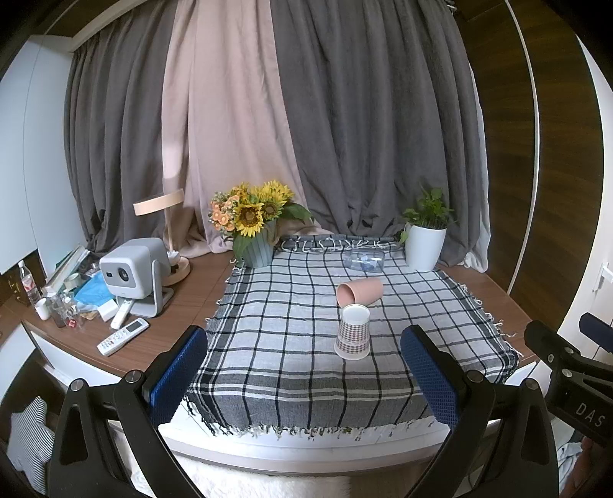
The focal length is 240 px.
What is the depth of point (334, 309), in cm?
56.6
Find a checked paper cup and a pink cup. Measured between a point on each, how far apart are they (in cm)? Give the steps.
Checked paper cup: at (353, 332), depth ≈ 39.9 cm
Pink cup: at (360, 292), depth ≈ 52.8 cm
Gap across the image ≈ 6.9 cm
Depth gap = 52.8 − 39.9 = 12.9 cm
Total distance = √(gap across the image² + depth gap²) = √(6.9² + 12.9²) = 14.6 cm
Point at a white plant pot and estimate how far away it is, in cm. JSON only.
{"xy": [424, 247], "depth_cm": 67.2}
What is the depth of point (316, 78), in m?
0.58
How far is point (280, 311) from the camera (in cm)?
56.3
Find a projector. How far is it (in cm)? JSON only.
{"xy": [128, 274], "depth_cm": 45.5}
